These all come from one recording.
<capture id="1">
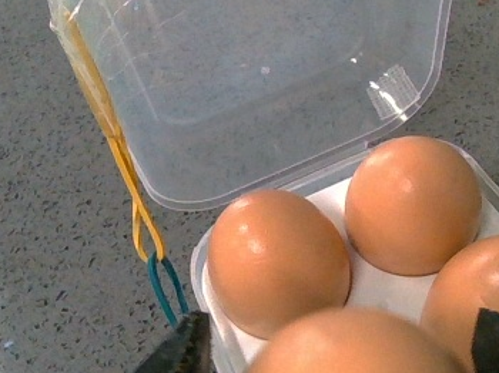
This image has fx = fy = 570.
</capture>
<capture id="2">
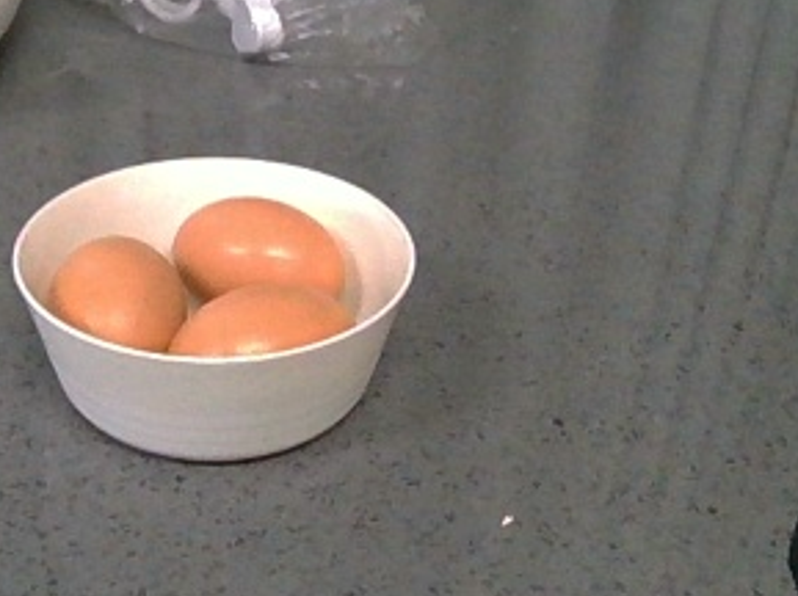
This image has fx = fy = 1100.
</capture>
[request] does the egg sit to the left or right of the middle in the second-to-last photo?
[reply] Right.
